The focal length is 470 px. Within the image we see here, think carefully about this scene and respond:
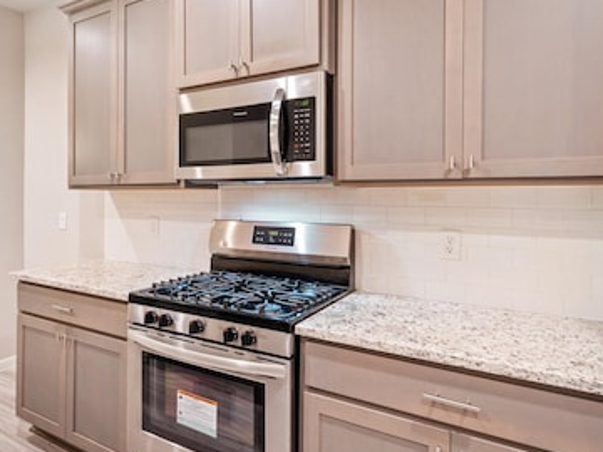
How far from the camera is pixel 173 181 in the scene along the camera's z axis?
2.29m

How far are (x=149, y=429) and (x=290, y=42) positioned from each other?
1.71 metres

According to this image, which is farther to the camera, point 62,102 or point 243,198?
point 62,102

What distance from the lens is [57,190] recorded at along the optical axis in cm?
324

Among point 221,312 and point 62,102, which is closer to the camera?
point 221,312

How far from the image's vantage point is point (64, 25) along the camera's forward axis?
3158mm

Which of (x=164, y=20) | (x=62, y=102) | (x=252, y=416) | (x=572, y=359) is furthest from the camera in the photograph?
(x=62, y=102)

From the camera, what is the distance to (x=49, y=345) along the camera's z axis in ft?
7.77

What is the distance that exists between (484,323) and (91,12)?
251 centimetres

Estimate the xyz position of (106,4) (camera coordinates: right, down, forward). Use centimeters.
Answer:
(-109, -124, 240)

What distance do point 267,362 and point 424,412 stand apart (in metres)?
0.52

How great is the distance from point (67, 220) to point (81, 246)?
9.6 inches

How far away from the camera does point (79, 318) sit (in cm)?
223

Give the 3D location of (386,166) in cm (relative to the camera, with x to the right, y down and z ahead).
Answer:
(30, -23, 181)

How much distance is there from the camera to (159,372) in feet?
6.36

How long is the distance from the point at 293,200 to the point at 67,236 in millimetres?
1868

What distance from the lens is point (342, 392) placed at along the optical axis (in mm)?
1618

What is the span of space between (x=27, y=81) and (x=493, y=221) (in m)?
3.43

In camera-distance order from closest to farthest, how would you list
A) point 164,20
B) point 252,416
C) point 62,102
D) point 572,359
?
point 572,359
point 252,416
point 164,20
point 62,102

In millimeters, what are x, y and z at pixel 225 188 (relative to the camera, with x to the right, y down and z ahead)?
(-426, -209, 2507)

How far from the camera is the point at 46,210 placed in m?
3.33

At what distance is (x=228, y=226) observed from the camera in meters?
2.46

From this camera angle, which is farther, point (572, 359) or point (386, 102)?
point (386, 102)
